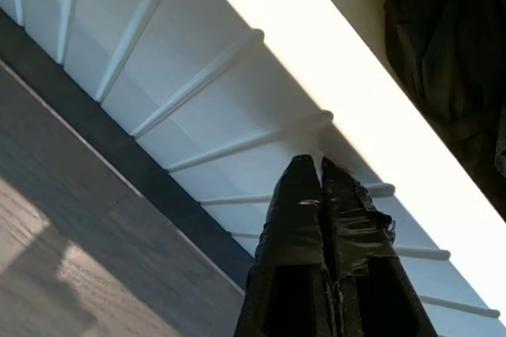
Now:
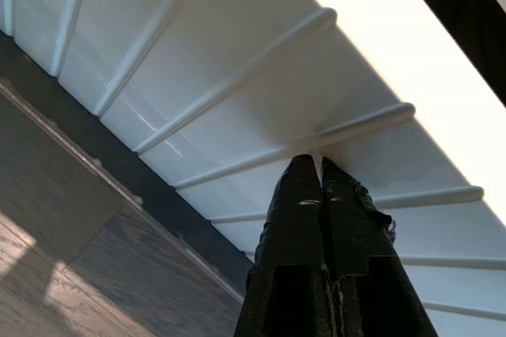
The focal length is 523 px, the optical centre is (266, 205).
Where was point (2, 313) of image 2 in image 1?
[20, 289]
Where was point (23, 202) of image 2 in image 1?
[40, 184]
